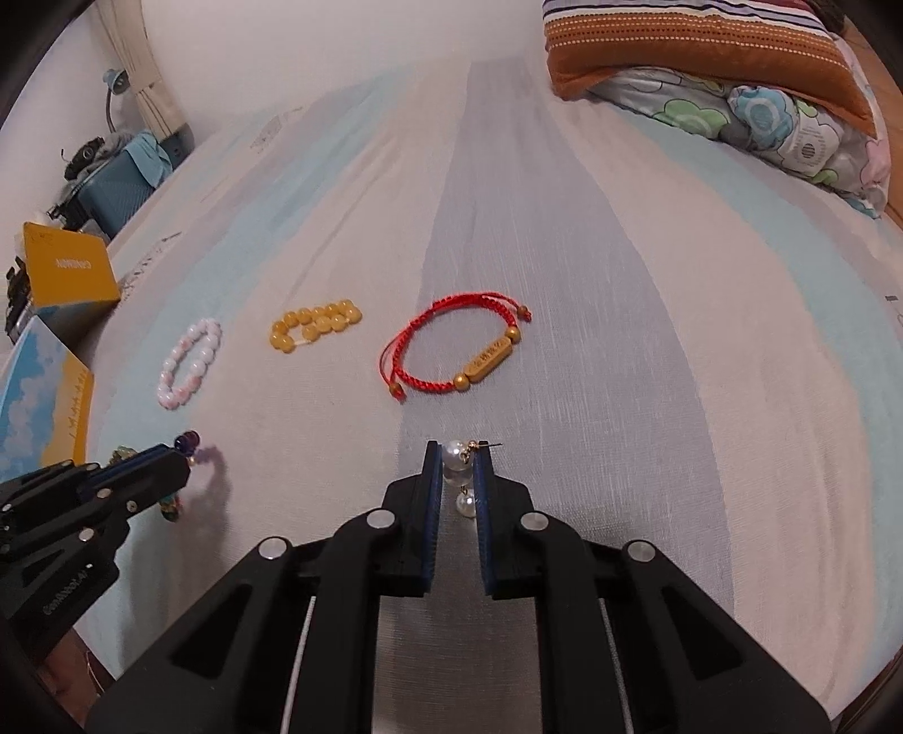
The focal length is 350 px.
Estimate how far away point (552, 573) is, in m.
0.060
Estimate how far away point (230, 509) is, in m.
0.142
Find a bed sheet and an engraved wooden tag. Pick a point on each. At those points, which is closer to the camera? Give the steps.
Bed sheet: at (700, 393), depth ≈ 14.4 cm
Engraved wooden tag: at (494, 355), depth ≈ 16.7 cm
Compare the depths: 14.4 < 16.7
Answer: bed sheet
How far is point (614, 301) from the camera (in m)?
0.185
